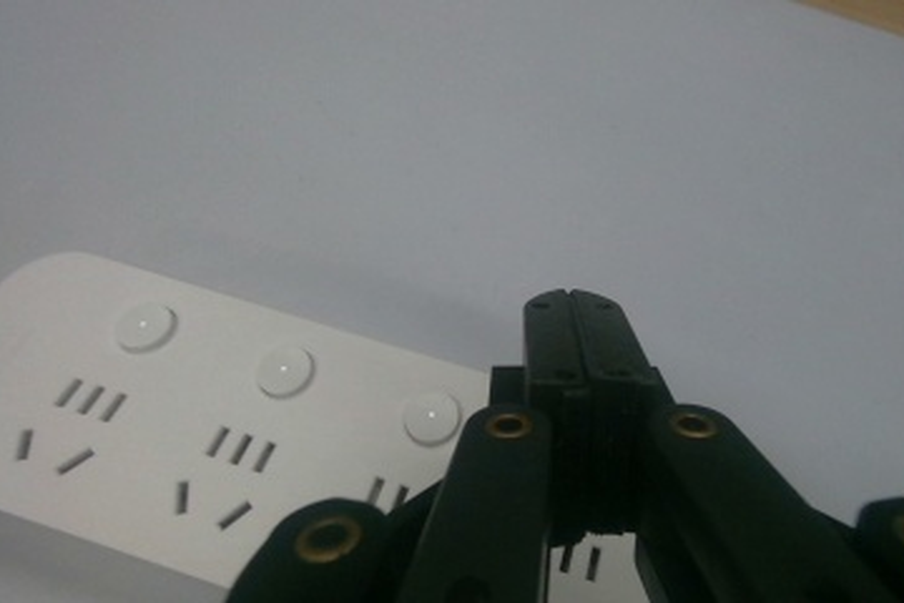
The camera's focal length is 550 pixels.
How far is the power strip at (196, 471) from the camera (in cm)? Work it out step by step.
Actual span ≈ 6.7 cm
Edge pixels: (168, 566), (247, 304)
Span in the image = √((247 - 168)² + (566 - 304)²) = 274 px
Depth = focal length × actual span / span in the image = 550 × 6.7 / 274 = 13.4 cm
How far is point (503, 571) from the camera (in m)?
0.049
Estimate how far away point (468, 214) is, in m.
0.220
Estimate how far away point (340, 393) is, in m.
0.143
